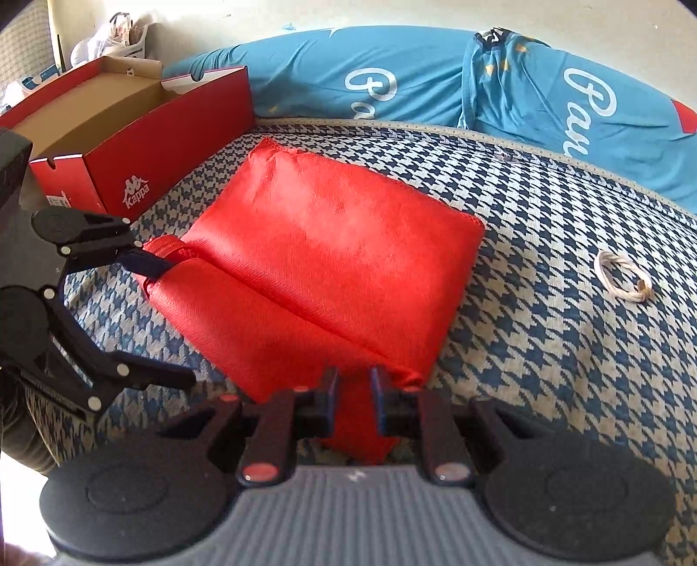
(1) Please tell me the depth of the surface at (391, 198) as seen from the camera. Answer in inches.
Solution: 8.8 in, roughly.
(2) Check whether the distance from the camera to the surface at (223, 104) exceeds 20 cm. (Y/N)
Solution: Y
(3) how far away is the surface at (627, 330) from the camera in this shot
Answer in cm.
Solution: 17.9 cm or so.
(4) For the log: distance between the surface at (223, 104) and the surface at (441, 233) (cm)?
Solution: roughly 42.3 cm
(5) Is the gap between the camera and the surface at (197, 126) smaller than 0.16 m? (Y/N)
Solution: N
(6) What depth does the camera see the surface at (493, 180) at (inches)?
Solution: Estimated at 12.3 in.
